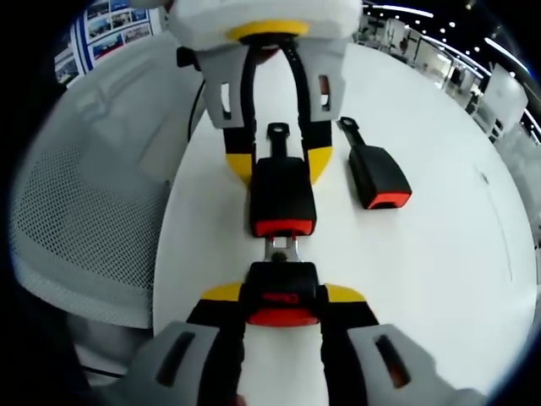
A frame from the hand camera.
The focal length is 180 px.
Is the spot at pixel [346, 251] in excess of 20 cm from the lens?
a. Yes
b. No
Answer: b
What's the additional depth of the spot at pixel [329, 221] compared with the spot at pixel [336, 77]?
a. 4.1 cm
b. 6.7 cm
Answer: b
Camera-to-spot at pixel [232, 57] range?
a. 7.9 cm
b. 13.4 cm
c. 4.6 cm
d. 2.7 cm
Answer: a
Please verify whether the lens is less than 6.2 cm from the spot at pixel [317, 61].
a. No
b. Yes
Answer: a
